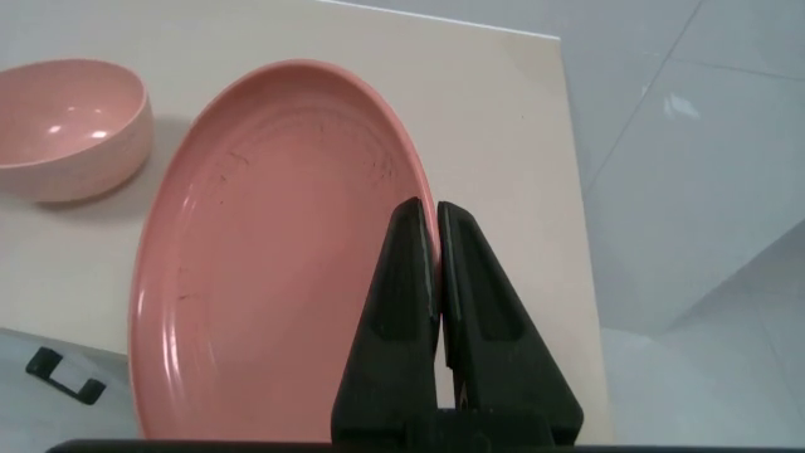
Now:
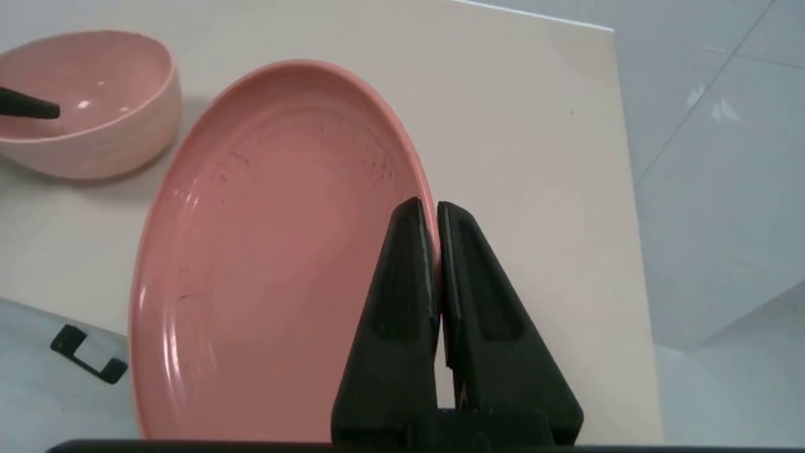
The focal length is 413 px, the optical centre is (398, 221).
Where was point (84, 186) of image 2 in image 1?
[60, 207]
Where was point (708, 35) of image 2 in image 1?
[645, 42]
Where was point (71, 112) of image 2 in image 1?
[42, 137]
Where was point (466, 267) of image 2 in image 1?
on the gripper
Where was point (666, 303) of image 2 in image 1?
[630, 292]
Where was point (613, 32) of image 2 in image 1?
[559, 40]
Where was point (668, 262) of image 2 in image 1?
[629, 252]
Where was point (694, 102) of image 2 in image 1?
[639, 102]
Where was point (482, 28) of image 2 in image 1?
[440, 40]
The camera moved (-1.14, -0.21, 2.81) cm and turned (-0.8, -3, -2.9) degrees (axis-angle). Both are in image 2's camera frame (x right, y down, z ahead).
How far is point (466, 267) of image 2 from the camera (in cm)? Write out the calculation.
Same point in image 1: it moves with the camera, so can't triangulate
Depth by eye ≈ 10.5 cm
